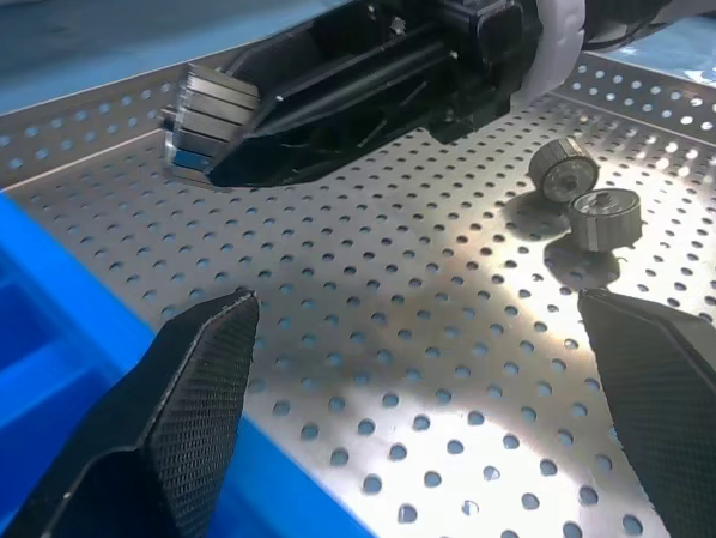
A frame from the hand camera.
Along the viewing direction, how far away is the surface at x=265, y=398?
Answer:
18.5 cm.
How far off is the surface at x=52, y=282 from whoever took this picture?
Answer:
15.0 cm.
How far does the camera sit from the surface at x=297, y=125?
Answer:
12.5 cm.
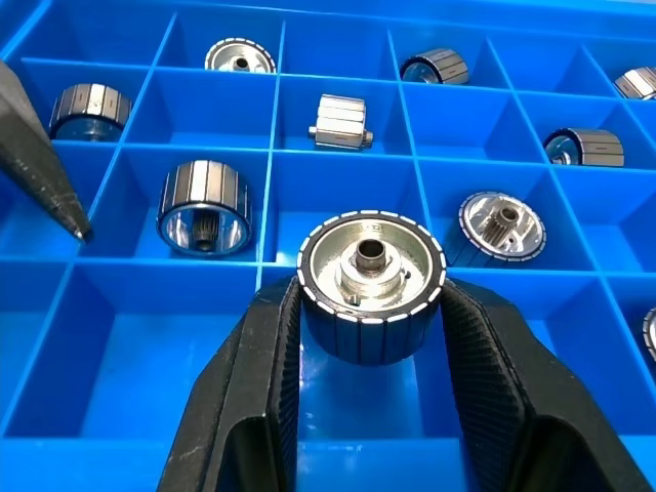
Along the viewing direction, how far away is the surface at x=500, y=229?
Answer:
14.6 cm.
How far off is the surface at x=80, y=347 from whoever took this picture?
Answer:
11.5 cm.
How far does the camera sit from the surface at x=415, y=371?
Answer:
13.2 cm.
